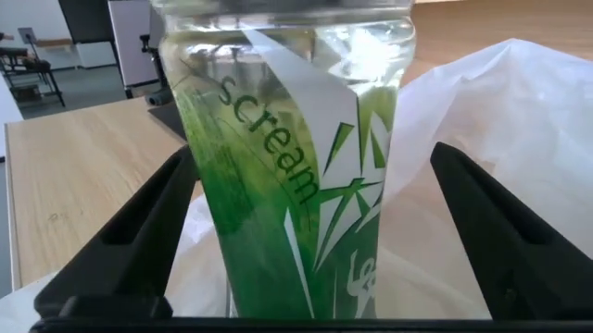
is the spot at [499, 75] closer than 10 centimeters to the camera No.
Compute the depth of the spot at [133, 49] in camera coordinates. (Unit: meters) 0.951 meters.
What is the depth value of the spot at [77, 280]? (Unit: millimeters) 65 millimeters.
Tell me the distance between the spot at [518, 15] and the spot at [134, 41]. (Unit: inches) 39.8 inches.
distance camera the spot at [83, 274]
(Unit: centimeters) 6.6 centimeters.
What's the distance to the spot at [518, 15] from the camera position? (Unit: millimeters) 266 millimeters.
